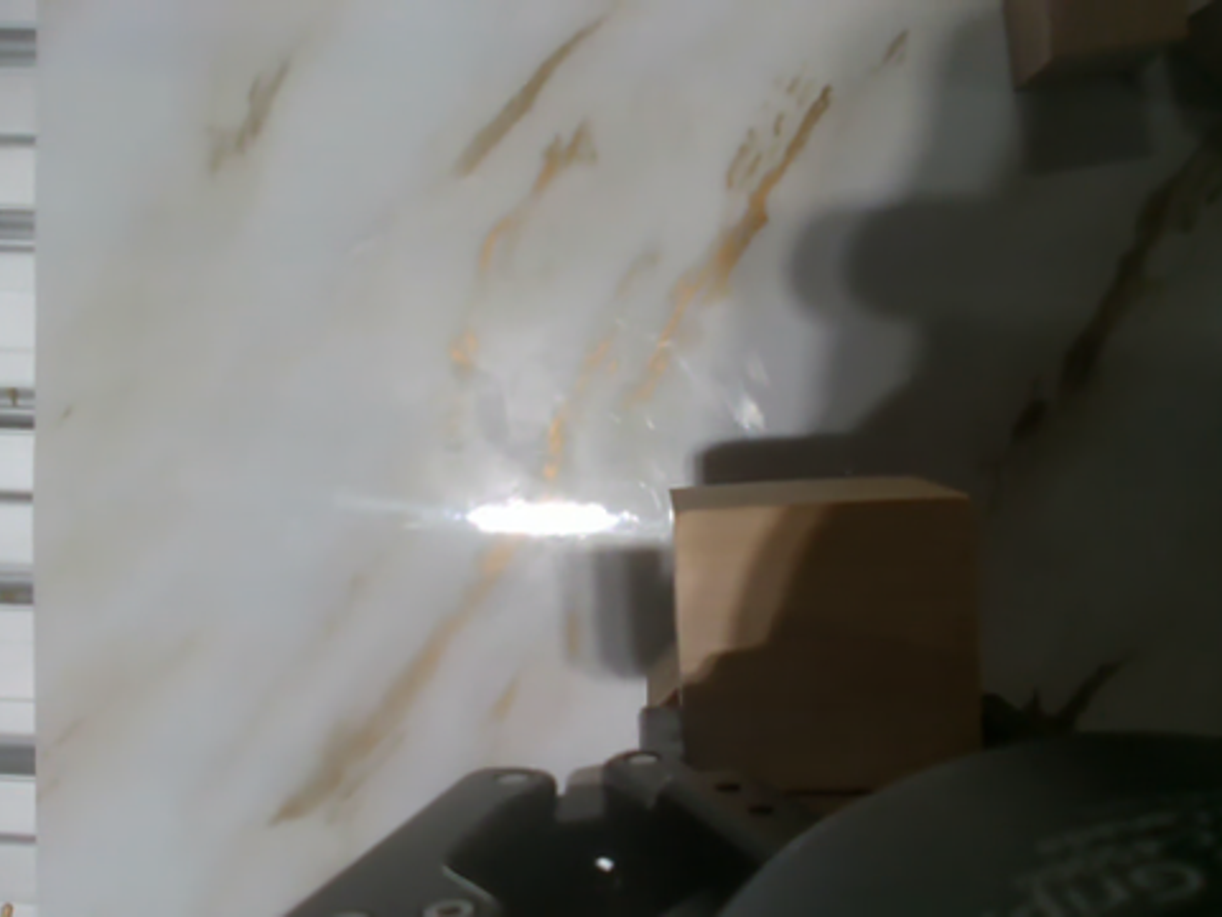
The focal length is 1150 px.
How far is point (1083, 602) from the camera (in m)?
0.287
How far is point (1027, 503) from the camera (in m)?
0.286
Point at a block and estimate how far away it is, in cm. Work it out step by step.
Position in the image: (823, 673)
Endpoints: (678, 636), (976, 636)
Size in the image = 976 − 678 = 298 px
Real size ≈ 4.9 cm
Distance = focal length × real size ÷ size in the image = 1150 × 4.9 ÷ 298 = 18.9 cm
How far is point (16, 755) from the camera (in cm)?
30.1
